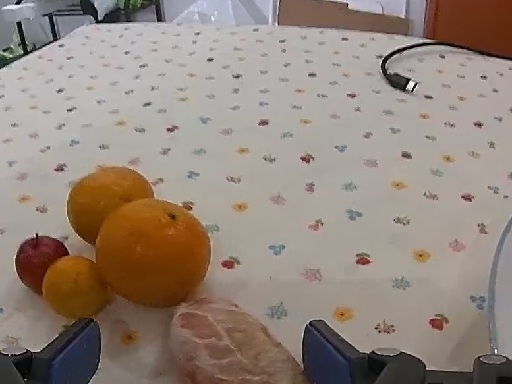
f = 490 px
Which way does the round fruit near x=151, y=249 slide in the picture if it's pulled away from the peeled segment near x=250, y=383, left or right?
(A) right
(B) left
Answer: B
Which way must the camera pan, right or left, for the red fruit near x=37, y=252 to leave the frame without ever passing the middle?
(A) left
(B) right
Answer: B
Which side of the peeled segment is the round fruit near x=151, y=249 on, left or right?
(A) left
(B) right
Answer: A
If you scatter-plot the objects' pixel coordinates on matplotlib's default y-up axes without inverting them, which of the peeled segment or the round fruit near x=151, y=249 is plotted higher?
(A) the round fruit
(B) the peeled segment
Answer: B
